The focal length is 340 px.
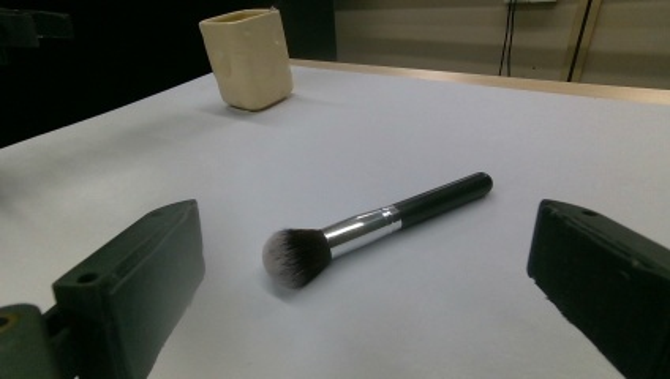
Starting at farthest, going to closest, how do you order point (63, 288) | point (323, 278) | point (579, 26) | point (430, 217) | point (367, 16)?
point (367, 16)
point (579, 26)
point (430, 217)
point (323, 278)
point (63, 288)

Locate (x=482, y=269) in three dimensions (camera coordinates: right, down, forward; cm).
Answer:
(8.4, 4.6, 19.4)

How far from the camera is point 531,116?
33.5 centimetres

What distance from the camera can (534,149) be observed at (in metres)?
0.288

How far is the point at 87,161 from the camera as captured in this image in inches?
15.17

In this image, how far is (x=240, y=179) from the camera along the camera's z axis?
1.015ft

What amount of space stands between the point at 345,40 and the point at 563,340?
1760 millimetres

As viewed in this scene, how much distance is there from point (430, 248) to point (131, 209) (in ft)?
0.810

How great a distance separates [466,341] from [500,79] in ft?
1.405

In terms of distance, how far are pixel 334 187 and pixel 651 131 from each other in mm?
269

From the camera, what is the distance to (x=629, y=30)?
1.116 meters

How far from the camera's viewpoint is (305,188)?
0.285 meters

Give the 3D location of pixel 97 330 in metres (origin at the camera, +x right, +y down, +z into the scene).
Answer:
(-0.039, 0.023, 0.055)

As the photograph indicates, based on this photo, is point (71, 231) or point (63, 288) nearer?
point (63, 288)

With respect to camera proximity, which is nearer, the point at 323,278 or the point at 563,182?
the point at 323,278

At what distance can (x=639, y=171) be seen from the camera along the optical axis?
245 millimetres

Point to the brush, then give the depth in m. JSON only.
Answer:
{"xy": [372, 226], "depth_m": 0.214}

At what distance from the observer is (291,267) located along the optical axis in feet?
0.633
